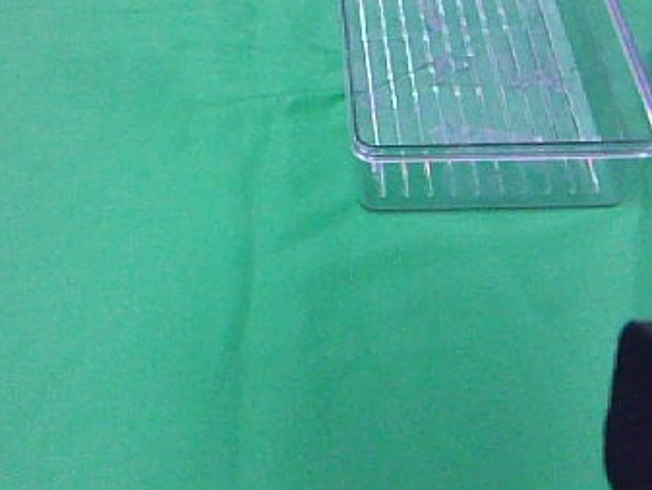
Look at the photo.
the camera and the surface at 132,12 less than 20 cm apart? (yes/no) No
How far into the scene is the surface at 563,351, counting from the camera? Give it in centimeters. Approximately 40.9 cm
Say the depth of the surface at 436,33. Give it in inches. Approximately 20.2 in
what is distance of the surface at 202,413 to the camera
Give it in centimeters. Approximately 38.6 cm
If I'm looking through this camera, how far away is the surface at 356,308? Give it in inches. Approximately 16.4 in
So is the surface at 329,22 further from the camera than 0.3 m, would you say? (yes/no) Yes
